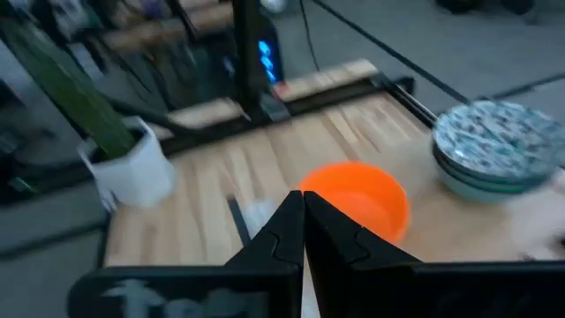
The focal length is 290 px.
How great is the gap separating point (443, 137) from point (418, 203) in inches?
3.42

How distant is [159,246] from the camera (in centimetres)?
54.5

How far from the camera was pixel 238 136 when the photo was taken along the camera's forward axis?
74.1 centimetres

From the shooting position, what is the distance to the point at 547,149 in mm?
311

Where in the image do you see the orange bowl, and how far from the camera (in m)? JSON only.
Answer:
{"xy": [358, 199], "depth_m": 0.355}

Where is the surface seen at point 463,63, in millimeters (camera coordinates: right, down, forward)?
(1444, -755, 2256)

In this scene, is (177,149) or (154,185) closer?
(154,185)

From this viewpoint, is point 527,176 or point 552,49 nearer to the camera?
point 527,176

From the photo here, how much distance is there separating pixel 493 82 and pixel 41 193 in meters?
2.578

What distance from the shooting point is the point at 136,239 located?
563mm

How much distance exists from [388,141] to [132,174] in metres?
0.544

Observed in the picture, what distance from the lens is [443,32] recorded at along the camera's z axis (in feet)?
8.653

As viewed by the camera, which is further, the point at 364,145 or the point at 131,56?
the point at 131,56

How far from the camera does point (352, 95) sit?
786 mm

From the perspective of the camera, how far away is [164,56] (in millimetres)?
1631

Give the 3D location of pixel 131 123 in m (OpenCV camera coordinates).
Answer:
(-0.317, -0.075, 0.604)

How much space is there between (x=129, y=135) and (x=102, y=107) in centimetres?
7.7

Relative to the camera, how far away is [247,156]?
26.89 inches
